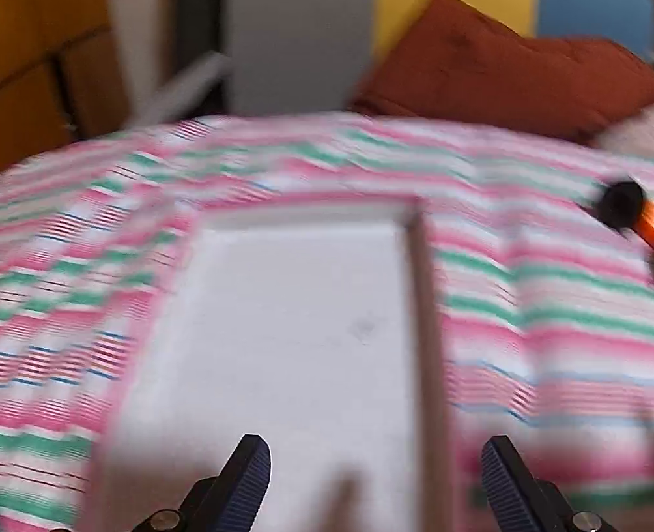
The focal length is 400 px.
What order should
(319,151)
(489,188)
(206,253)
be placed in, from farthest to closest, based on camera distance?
(319,151), (489,188), (206,253)

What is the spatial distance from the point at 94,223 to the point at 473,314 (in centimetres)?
37.6

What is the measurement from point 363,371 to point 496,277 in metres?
0.134

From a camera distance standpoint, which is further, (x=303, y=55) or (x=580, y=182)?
(x=303, y=55)

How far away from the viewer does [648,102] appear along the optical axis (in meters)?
0.499

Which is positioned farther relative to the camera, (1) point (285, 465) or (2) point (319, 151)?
(2) point (319, 151)

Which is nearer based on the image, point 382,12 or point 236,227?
point 236,227

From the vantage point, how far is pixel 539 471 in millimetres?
178

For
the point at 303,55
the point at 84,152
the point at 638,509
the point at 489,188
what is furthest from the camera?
the point at 303,55

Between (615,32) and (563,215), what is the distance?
865mm

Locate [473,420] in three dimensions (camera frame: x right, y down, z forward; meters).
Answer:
(0.080, 0.084, 0.198)

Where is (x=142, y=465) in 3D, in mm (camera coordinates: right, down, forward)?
(-113, 111, 196)

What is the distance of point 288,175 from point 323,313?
0.572 feet

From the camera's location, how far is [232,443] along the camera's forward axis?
0.668ft

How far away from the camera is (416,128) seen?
1.517 ft

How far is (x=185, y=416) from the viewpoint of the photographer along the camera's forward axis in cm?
21.8

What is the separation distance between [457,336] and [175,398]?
18.4 centimetres

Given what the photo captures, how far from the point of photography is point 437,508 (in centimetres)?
16.3

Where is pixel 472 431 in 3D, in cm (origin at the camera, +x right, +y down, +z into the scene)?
(7.8, 8.9, 19.3)

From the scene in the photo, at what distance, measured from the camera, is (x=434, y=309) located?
0.747 ft

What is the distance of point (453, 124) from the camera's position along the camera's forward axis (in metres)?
0.540

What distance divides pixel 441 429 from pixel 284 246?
192mm

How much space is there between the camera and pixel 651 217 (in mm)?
315
